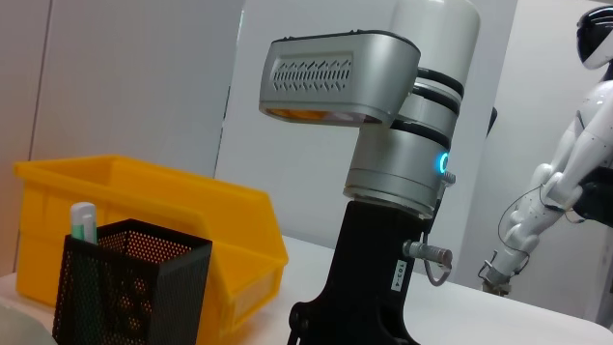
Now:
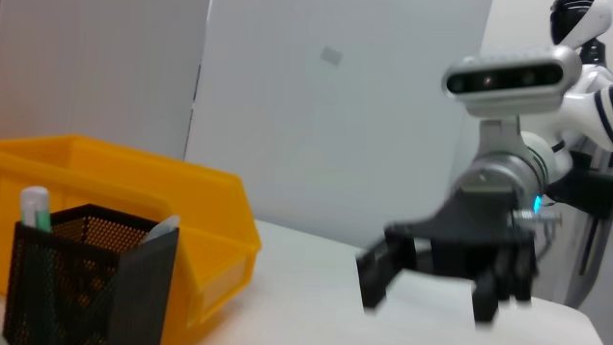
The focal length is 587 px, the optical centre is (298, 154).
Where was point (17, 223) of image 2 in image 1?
[67, 236]
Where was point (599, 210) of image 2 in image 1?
out of view
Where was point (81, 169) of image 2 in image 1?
[120, 186]
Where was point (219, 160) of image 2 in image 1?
[248, 178]
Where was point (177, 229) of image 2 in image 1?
[210, 243]
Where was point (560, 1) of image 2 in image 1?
[587, 17]
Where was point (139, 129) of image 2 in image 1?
[172, 148]
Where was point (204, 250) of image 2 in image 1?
[234, 264]
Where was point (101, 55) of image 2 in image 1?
[138, 79]
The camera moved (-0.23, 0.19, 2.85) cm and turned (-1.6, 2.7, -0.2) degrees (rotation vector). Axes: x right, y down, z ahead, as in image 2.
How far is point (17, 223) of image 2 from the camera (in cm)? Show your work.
Match in image 1: (67, 236)
Lens distortion: small
Without the rotation = (67, 236) rotated by (1.6, -2.7, 0.2) degrees = (35, 220)
Parallax in x = 35 - 17 = 18 px
Pixels from centre = 35 - 298 = -263 px
Depth = (focal length × move right - pixels from centre × move ahead) / parallax = (587 × (-0.23) - (-263) × 2.85) / 18 = (-135.01 - (-749.55)) / 18 = 614.54 / 18 = 34.1 cm
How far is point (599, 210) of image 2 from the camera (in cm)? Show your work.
Match in image 1: out of view, so can't triangulate
Depth ≈ 186.5 cm
